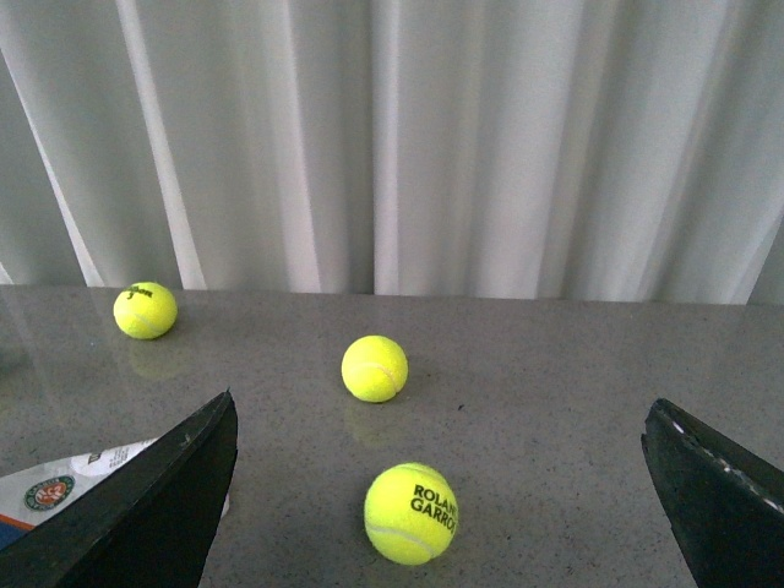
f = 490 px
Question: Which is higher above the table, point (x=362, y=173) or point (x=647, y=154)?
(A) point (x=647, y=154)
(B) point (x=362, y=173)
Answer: A

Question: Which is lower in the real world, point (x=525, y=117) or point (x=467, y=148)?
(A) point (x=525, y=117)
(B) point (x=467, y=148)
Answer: B

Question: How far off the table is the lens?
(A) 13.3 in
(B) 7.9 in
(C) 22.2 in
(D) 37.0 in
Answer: A

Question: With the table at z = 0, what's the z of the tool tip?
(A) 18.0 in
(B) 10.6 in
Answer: B

